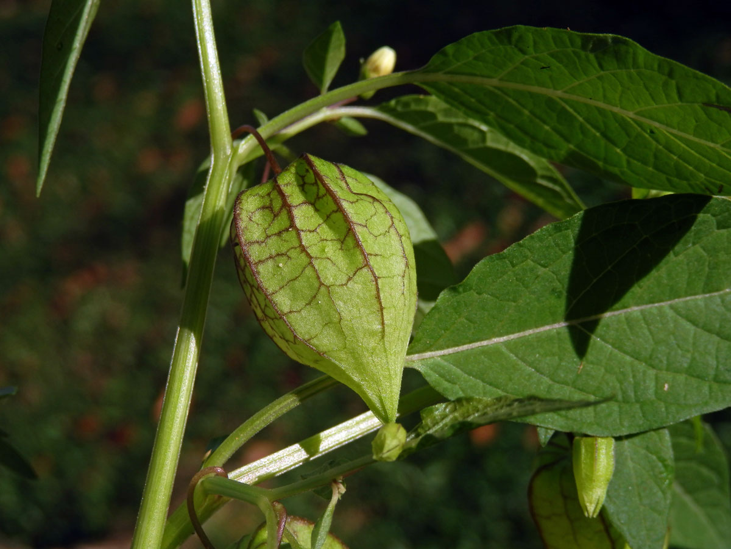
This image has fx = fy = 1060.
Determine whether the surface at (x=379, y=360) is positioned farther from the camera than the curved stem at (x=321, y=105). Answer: Nope.
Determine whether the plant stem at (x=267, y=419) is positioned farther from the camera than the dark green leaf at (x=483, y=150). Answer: Nope.
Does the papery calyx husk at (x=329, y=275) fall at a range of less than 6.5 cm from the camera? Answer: Nope.
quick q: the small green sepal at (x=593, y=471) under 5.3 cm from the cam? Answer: Nope.
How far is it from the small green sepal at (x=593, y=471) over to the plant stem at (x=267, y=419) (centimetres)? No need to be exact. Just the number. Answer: 4
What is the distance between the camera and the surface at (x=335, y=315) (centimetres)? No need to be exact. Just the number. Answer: 12
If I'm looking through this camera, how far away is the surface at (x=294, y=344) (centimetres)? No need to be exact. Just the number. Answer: 12
